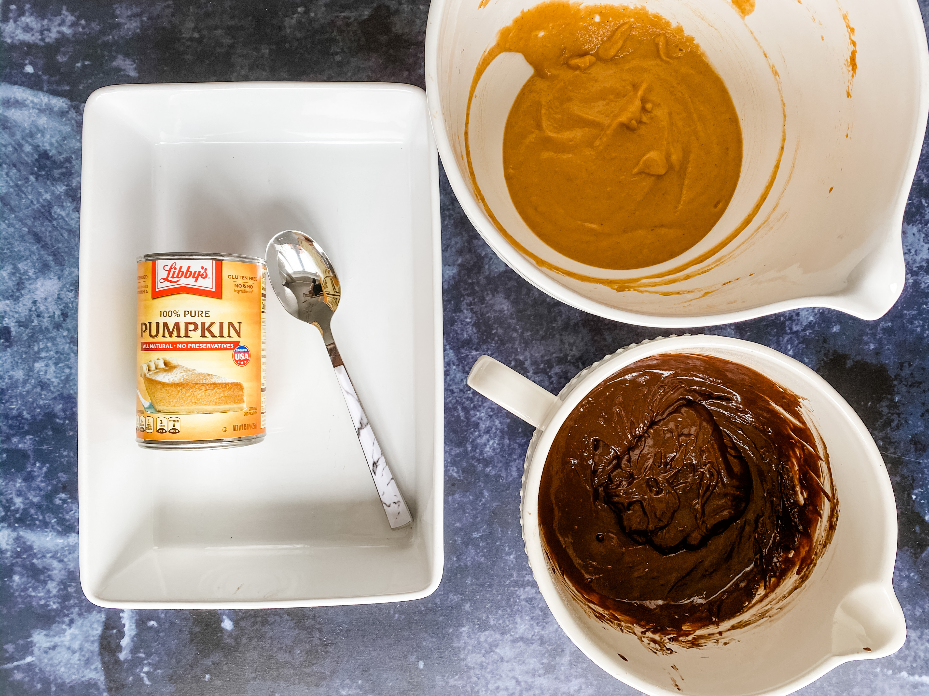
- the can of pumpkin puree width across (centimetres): 7.2
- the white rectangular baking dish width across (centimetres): 23.1
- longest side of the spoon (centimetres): 19.8
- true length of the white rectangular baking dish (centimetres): 33.6
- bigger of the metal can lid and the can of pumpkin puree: can of pumpkin puree
